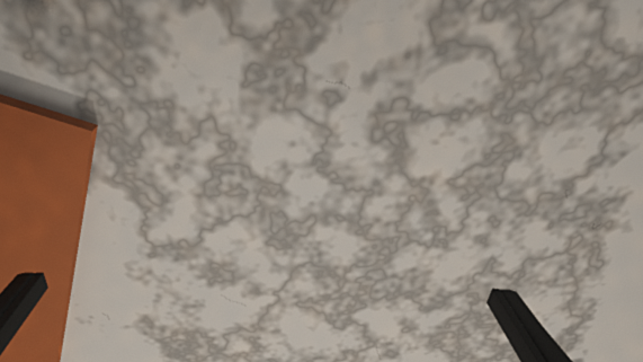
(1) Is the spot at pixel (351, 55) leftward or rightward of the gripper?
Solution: right
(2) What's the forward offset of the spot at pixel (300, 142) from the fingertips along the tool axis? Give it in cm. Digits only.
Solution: 3.3
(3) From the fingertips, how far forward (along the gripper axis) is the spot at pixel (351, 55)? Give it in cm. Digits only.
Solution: 3.3
